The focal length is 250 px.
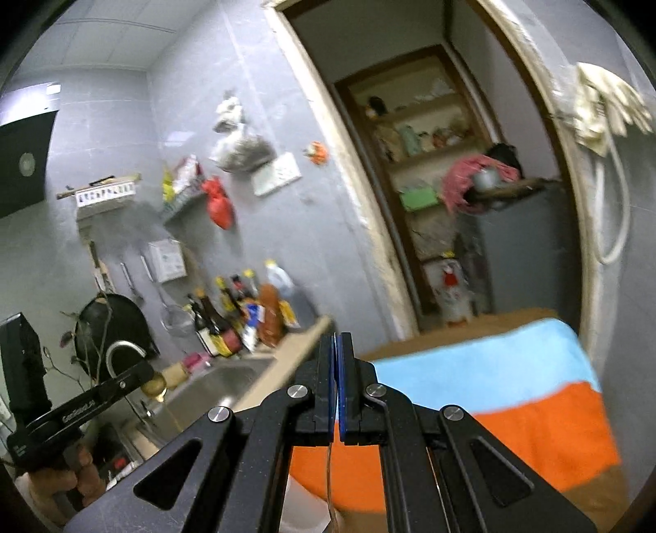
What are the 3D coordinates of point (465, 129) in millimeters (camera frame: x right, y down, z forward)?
(1032, -1118, 1477)

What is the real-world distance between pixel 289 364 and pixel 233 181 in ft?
2.125

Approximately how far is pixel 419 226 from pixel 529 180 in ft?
3.406

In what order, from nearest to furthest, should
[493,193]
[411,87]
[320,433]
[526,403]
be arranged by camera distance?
[320,433], [526,403], [493,193], [411,87]

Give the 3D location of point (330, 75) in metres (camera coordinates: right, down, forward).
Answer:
(0.008, -1.643, 1.575)

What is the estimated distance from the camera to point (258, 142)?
2.184ft

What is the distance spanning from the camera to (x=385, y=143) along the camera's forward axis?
1.708m

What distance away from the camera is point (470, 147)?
1530 mm

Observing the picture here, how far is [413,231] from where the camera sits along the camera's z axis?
1.909 meters

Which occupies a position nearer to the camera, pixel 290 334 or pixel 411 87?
pixel 290 334

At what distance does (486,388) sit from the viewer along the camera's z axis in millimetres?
300

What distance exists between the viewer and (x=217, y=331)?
2.607 feet

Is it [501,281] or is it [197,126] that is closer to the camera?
[197,126]

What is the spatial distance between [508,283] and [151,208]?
1.584m

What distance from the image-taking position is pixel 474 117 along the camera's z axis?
4.352 feet

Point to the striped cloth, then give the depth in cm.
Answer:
(513, 406), 24.6 cm

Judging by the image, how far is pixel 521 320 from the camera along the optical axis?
370 mm

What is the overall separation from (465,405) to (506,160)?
5.183ft
